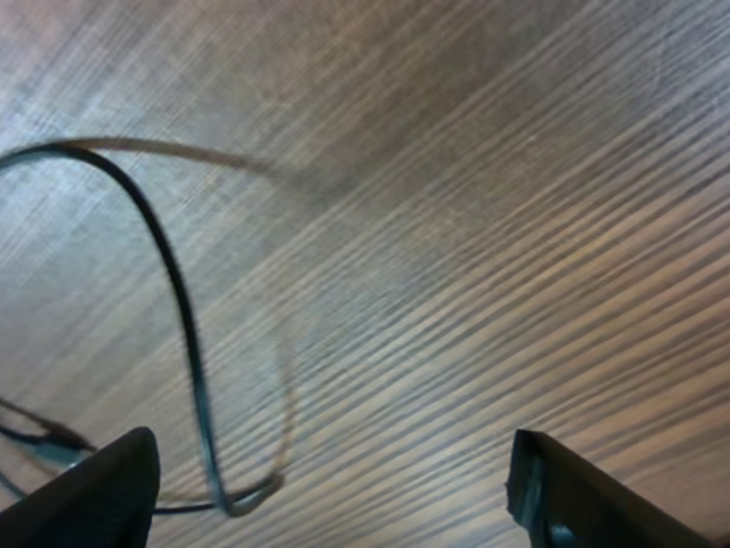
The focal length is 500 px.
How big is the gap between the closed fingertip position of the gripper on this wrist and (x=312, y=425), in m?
0.108

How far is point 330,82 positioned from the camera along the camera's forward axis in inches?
5.11

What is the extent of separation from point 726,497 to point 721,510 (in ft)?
0.034

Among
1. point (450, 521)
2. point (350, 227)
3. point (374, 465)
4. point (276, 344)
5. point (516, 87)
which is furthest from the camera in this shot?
point (450, 521)

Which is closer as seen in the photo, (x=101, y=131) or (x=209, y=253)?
(x=101, y=131)

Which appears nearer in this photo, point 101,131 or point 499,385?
point 101,131

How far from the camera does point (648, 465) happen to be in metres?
0.213

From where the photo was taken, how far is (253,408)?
0.632ft

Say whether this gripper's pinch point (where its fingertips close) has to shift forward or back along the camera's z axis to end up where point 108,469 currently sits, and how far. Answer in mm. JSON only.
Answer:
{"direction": "back", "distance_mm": 22}

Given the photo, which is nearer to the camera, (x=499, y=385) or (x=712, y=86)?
(x=712, y=86)

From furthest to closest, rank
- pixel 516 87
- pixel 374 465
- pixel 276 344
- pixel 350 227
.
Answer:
pixel 374 465 → pixel 276 344 → pixel 350 227 → pixel 516 87

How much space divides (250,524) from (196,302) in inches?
5.12

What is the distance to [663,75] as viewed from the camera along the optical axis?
131 millimetres

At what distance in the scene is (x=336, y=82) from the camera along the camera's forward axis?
130 mm

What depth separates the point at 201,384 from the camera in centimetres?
18.5

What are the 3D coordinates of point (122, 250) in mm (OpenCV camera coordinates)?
(-78, -8, 155)

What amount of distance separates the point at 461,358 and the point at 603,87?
9.7 cm

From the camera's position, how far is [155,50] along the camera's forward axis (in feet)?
0.408

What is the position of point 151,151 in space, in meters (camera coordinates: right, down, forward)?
(-0.061, -0.035, 0.138)

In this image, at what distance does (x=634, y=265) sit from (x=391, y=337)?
0.269 ft

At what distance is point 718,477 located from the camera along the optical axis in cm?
21.8

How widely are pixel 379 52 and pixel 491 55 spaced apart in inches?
1.14

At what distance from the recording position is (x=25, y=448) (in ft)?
0.669

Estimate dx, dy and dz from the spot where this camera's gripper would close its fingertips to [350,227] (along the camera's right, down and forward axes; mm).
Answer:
(0, -49, 57)

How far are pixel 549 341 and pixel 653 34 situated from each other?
0.323 ft

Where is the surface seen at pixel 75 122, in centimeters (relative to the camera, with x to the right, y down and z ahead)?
(-8.1, -4.2, 13.3)

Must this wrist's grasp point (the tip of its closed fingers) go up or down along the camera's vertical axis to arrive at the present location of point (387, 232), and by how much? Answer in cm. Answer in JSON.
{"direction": "up", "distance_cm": 4.8}
